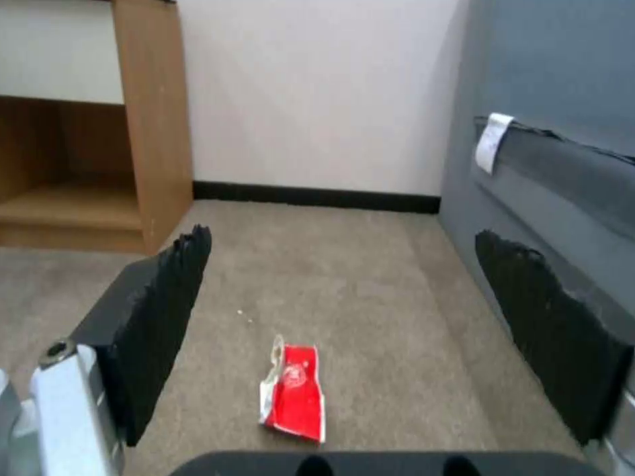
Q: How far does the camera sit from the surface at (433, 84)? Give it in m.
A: approximately 0.981 metres
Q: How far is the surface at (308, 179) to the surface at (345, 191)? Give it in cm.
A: approximately 12.7 centimetres
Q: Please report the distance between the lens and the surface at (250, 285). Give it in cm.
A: approximately 74.0 centimetres
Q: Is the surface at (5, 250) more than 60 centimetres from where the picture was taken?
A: yes
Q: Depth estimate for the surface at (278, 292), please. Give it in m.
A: approximately 0.728 metres
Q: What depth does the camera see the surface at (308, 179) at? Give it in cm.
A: approximately 108.6 centimetres
